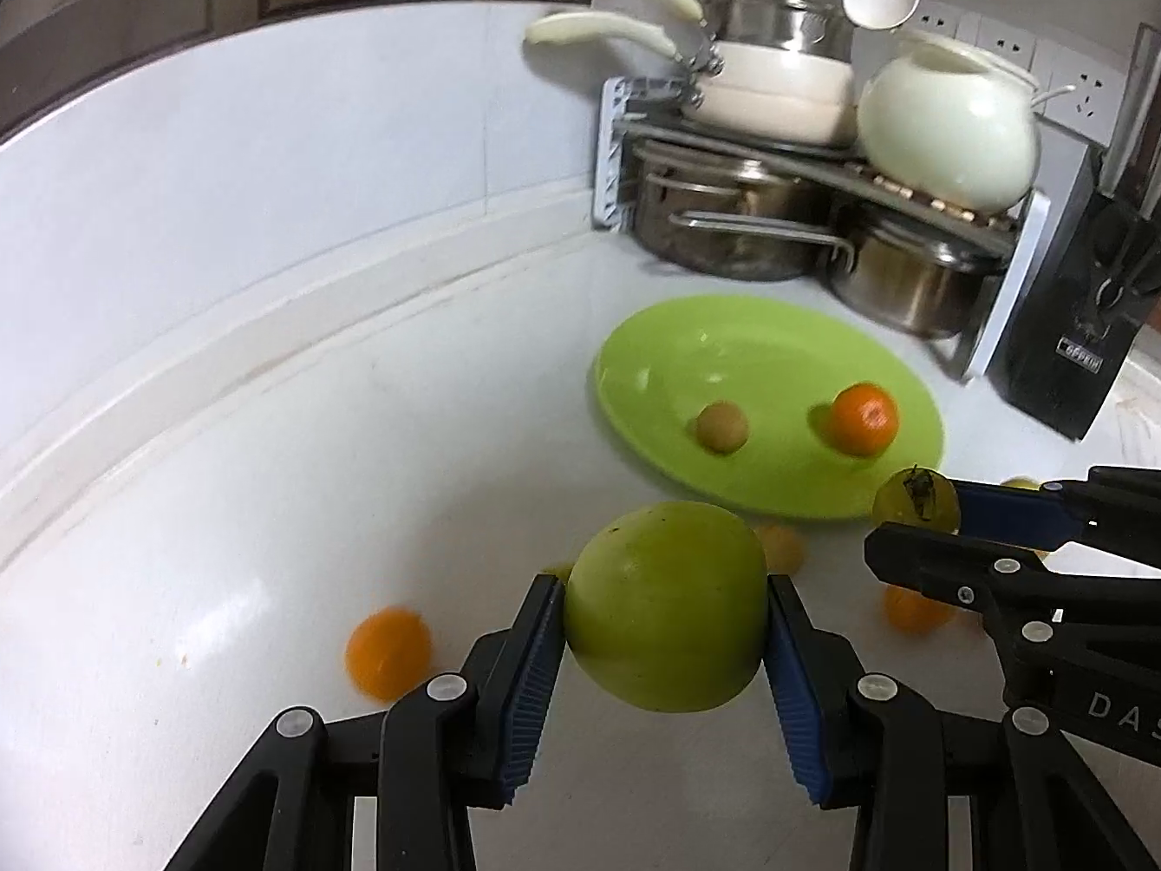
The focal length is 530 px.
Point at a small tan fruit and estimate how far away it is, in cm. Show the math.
Location: (721, 426)
Edge pixels: (702, 447), (742, 408)
Size in the image = √((742 - 702)² + (447 - 408)²) = 56 px
Actual size ≈ 3.0 cm
Distance from the camera = focal length · actual size / size in the image = 530 · 3.0 / 56 = 28.4 cm
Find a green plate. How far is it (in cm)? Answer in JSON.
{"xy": [668, 348], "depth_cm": 35.4}
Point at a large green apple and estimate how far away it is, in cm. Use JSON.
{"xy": [668, 604], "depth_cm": 9.9}
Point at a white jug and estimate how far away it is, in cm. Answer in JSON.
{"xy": [949, 122], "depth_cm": 28.1}
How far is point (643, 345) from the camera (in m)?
0.345
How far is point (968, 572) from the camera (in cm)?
11.7
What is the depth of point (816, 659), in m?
0.086
